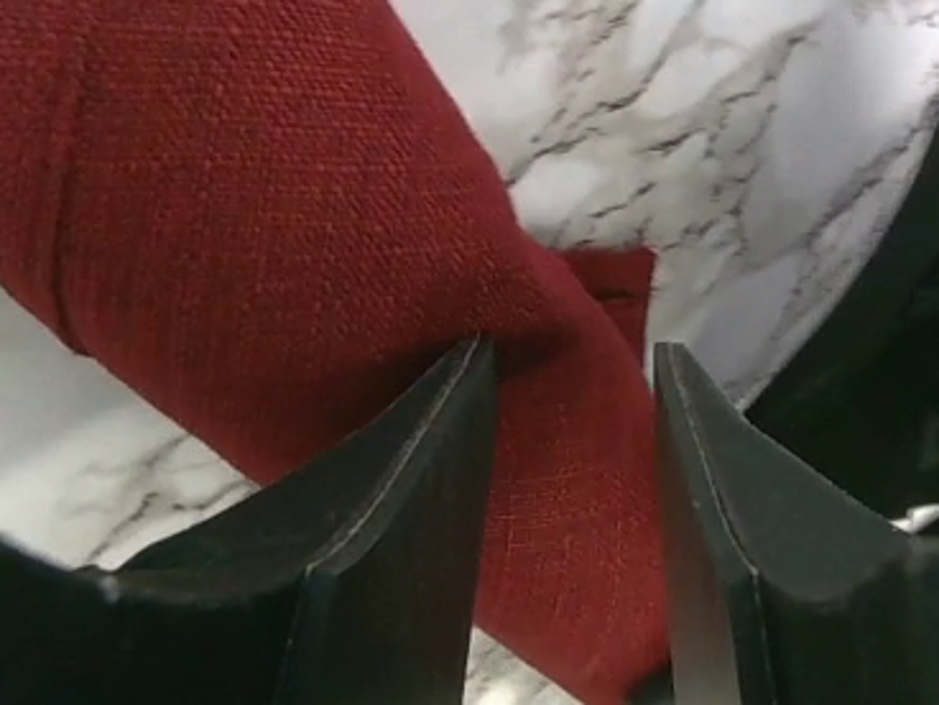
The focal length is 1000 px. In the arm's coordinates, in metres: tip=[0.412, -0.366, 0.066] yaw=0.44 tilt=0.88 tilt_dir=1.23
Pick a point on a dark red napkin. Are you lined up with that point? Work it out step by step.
Dark red napkin: pixel (190, 136)
Going straight down, the gripper lands at: (557, 355)
Error right in the image ~ -0.047 m
Error up in the image ~ 0.039 m
Image right, in the arm's axes = (cos(yaw), sin(yaw)) = (cos(0.44), sin(0.44)) = (0.905, 0.426)
Image up, in the arm's axes = (-sin(yaw), cos(yaw)) = (-0.426, 0.905)
Move = error right * image right + error up * image up = -0.047 * (0.905, 0.426) + 0.039 * (-0.426, 0.905) = (-0.059, 0.015) m
Goal = tip + move = (0.412, -0.366) + (-0.059, 0.015) = (0.353, -0.351) m
Length of the move = sqrt((-0.059)**2 + 0.015**2) = 0.061 m
Lined up (within 0.02 m)? 0.061 >= 0.02, so no
